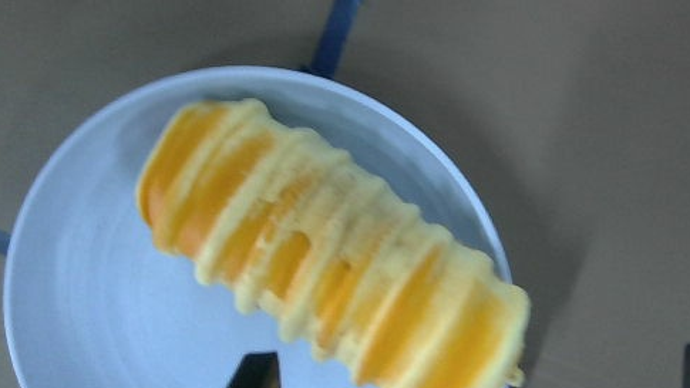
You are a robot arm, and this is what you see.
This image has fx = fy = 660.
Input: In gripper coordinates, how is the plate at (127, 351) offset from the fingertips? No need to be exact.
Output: 14 cm to the left, then 5 cm down, then 11 cm forward
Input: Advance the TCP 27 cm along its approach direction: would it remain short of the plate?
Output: No
